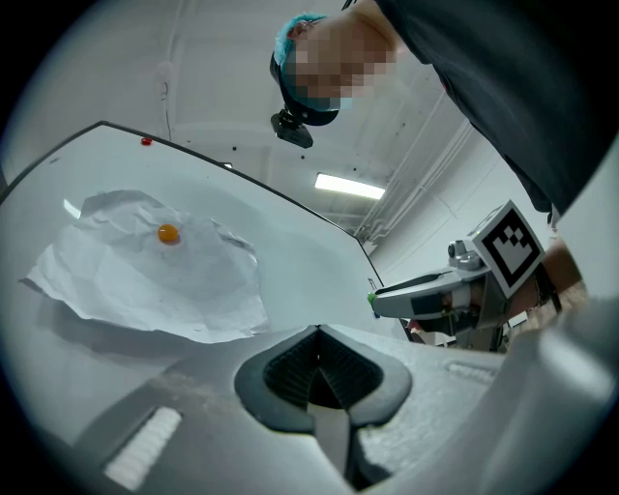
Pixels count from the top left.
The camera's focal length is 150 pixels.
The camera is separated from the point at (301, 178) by 2.56 meters.
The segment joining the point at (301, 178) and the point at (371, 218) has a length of 1.86 meters.
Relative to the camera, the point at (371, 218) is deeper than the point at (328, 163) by 0.79 meters.
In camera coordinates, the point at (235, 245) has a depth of 0.24 meters.
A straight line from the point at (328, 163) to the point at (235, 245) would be 2.77 meters long.
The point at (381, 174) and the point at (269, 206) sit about 3.40 meters from each other.
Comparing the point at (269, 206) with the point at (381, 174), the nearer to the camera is the point at (269, 206).
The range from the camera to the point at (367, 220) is 3.26 meters.
